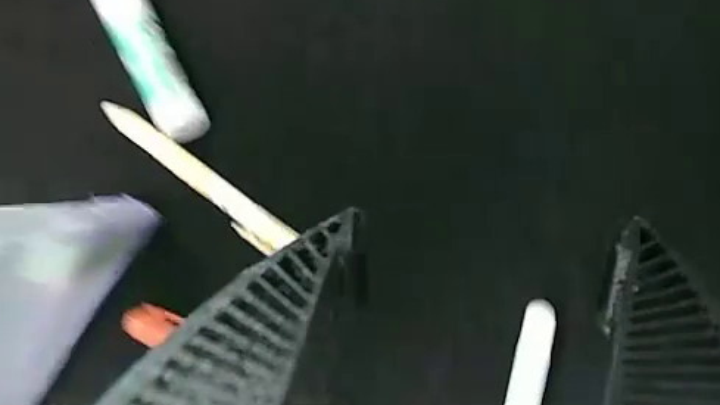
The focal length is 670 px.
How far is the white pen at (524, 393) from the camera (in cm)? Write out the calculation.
True size ≈ 1.4 cm
Edges: (506, 390), (543, 397)
Size in pixels = √((543 − 506)² + (397 − 390)²) = 38 px
Distance from the camera = focal length × true size ÷ size in pixels = 670 × 1.4 ÷ 38 = 24.7 cm
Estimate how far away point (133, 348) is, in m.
0.319
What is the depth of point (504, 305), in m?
0.277
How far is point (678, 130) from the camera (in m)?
0.271
